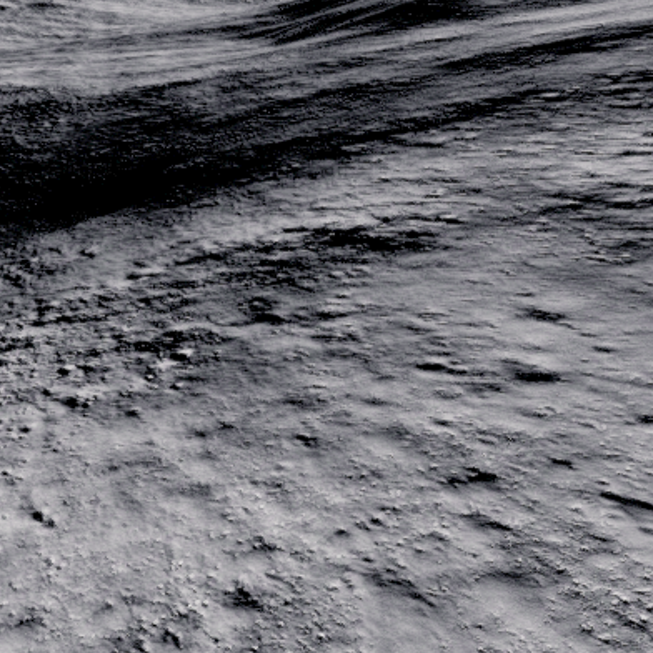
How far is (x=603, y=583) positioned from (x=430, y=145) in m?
29.8

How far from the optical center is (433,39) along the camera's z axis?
70.5 metres

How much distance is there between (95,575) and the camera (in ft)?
29.1

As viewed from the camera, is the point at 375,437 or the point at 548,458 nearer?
the point at 548,458

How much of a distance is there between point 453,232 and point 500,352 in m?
9.09

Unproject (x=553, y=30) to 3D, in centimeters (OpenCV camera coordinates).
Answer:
(2112, -2813, 5712)

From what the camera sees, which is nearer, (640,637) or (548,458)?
(640,637)

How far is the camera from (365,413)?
12.4 m

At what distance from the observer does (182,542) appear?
9.40 meters

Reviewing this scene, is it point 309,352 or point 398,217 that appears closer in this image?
point 309,352

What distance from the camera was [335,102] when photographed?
49.5 meters

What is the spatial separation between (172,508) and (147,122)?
55.3m

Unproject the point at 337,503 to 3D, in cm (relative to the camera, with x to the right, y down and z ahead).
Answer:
(15, 331, 984)

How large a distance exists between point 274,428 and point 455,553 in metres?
5.15

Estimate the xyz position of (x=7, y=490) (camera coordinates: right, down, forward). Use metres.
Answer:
(-7.76, 3.99, 11.73)

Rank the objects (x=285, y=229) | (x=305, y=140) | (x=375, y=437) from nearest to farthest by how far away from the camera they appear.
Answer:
(x=375, y=437), (x=285, y=229), (x=305, y=140)

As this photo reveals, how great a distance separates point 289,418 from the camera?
12.6 m

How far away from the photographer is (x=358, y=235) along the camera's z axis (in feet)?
78.1

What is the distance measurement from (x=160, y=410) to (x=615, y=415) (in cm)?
1044

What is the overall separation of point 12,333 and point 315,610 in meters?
21.4

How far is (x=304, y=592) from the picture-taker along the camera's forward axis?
8.15 m

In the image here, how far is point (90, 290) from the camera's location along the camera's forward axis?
25923 millimetres

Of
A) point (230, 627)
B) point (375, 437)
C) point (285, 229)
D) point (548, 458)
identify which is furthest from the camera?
point (285, 229)
